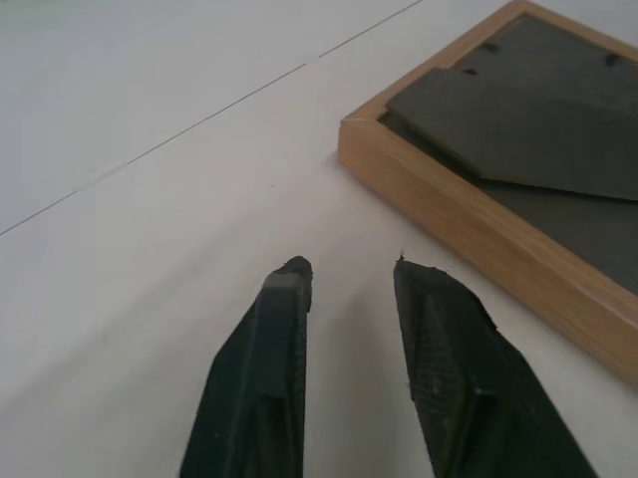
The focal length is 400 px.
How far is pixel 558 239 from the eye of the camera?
0.397 ft

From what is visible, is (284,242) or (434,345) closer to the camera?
(434,345)

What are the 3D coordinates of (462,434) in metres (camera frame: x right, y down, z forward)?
(0.023, 0.031, 0.062)

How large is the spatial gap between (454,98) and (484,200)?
50mm

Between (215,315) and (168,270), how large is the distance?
0.025 m

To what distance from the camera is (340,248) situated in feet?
0.478

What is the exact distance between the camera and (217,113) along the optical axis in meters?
0.188

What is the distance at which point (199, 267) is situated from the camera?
0.140 meters

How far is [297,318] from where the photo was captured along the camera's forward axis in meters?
0.070

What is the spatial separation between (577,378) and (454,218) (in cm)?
6.3

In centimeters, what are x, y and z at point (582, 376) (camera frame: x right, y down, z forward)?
(8.3, 4.3, 12.3)

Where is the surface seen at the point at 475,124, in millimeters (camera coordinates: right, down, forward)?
(57, -42, 144)

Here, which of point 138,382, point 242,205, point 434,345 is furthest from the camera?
point 242,205

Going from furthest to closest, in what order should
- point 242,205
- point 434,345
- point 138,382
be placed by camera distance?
point 242,205
point 138,382
point 434,345

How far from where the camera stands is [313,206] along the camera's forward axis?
6.16 inches

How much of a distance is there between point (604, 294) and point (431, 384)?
7.4 cm

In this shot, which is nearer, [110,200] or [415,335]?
[415,335]

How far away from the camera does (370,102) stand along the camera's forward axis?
0.156 meters

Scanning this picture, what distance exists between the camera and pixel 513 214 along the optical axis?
4.92 inches

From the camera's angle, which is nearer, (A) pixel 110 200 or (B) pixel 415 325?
(B) pixel 415 325

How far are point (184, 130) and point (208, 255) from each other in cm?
7.1

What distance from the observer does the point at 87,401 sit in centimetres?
11.4

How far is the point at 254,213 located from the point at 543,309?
0.106m
